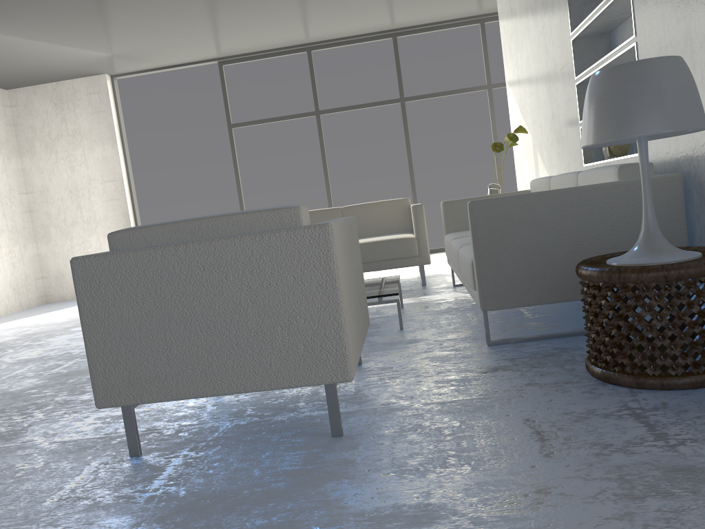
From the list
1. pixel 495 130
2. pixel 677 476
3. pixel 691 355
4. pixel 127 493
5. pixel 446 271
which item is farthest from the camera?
pixel 495 130

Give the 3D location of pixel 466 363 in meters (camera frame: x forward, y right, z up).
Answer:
(2.27, 0.42, -0.37)

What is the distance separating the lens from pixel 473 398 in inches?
73.6

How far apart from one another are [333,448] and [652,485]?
2.52 ft

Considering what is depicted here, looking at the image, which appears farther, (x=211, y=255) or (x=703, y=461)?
(x=211, y=255)

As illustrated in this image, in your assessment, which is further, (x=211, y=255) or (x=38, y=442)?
(x=38, y=442)

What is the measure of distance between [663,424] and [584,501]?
1.44 ft

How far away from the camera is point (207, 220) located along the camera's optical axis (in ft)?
5.65

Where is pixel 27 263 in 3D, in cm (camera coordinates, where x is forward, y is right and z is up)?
(697, -371, 1)

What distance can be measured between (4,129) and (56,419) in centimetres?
579

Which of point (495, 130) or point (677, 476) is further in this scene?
point (495, 130)

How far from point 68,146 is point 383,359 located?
591cm

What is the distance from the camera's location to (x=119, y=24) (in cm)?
537

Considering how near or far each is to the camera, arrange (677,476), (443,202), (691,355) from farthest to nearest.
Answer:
1. (443,202)
2. (691,355)
3. (677,476)

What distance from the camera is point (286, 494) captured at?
4.56 feet

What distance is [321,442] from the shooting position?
1679 mm

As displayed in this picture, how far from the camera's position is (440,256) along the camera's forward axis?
6.47 metres

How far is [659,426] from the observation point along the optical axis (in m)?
1.49

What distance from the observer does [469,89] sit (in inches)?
265

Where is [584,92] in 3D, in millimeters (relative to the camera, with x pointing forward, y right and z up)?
(3548, 1346, 998)

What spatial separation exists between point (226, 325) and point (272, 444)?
36 cm

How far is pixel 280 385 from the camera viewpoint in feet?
5.52

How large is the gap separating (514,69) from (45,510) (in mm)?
4872
